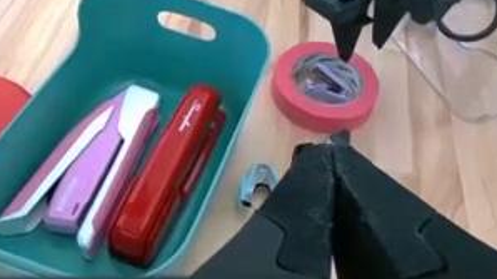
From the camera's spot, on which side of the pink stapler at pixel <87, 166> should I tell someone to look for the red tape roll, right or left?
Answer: Right
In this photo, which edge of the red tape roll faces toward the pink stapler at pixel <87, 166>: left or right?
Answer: Left
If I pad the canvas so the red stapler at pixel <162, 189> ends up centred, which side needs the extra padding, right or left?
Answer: Left
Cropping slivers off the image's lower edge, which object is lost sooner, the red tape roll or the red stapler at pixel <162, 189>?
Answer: The red stapler
